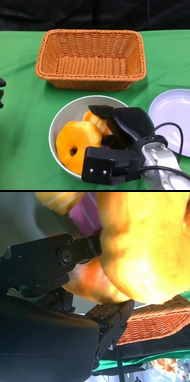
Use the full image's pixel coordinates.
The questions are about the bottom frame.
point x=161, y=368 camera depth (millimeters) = 770
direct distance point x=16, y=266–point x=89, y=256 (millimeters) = 39
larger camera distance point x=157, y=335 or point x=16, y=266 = point x=157, y=335
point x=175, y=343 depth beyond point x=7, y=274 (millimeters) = 683
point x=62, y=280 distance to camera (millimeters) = 84
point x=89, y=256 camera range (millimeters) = 89
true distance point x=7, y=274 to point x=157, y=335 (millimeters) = 410
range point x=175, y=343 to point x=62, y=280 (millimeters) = 841
